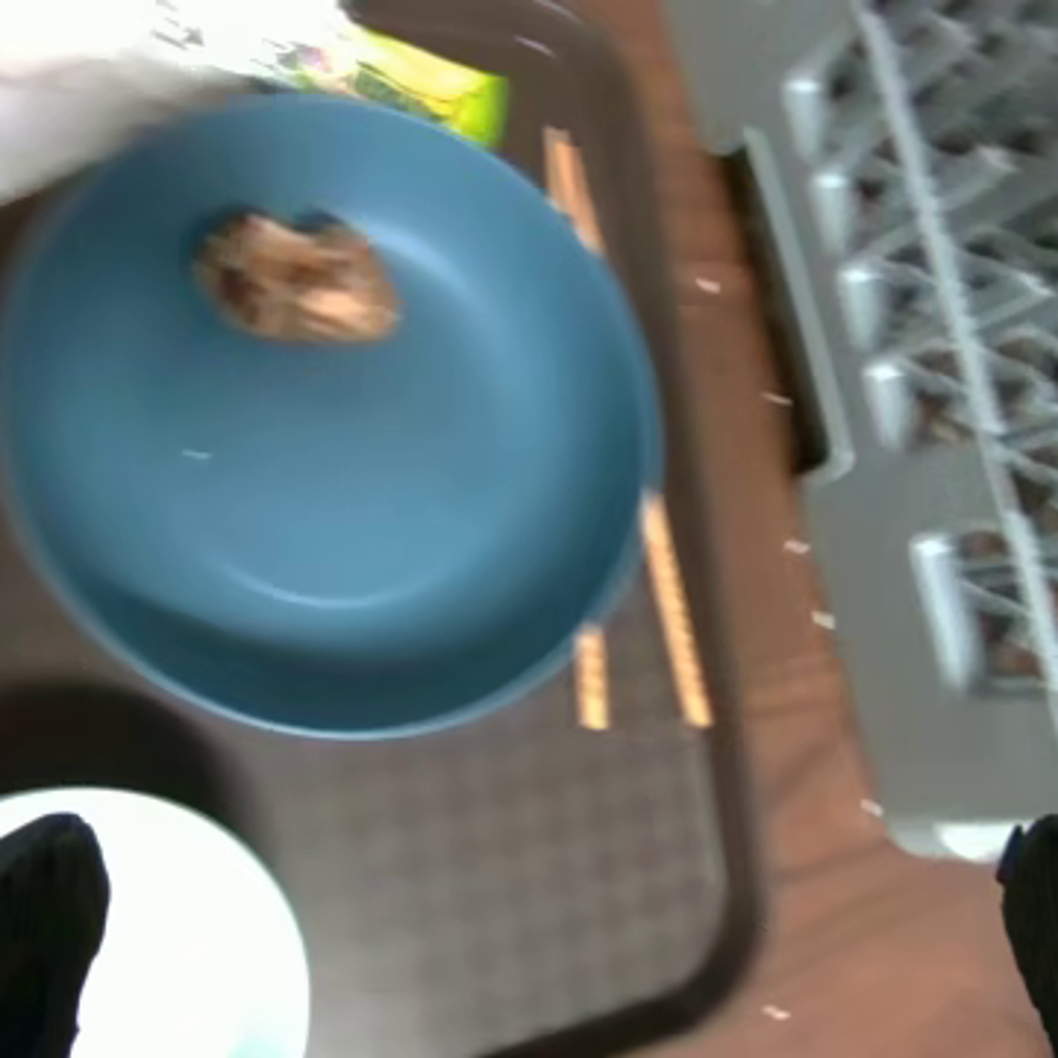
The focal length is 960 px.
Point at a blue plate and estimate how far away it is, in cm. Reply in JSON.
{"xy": [330, 518], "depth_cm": 32.6}
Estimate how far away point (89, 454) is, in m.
0.285
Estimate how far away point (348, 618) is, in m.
0.323
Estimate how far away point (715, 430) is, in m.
0.405
